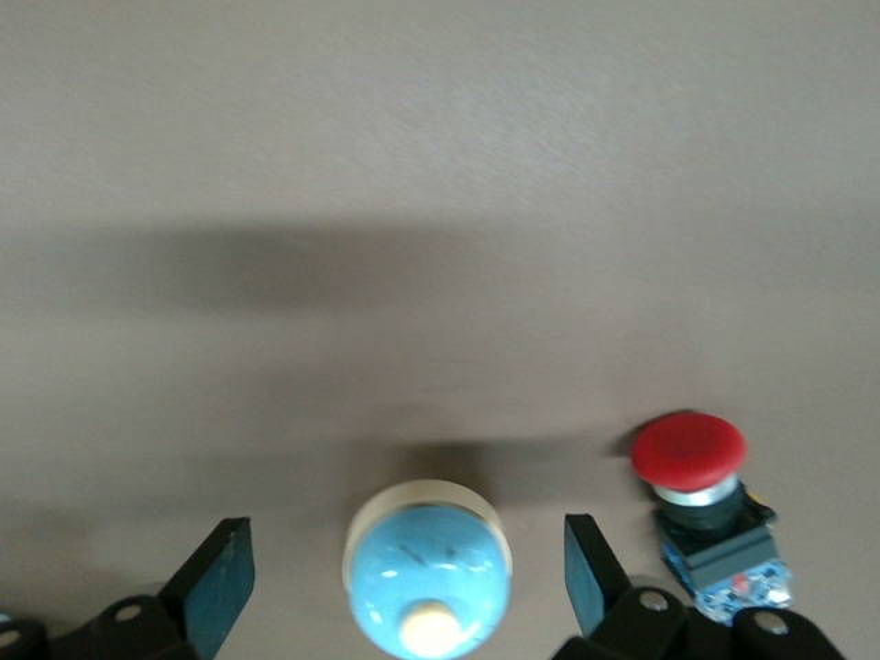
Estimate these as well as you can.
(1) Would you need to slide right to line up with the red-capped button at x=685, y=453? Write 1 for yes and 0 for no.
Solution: 1
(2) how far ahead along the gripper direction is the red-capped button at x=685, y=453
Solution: I'd say 21 millimeters.
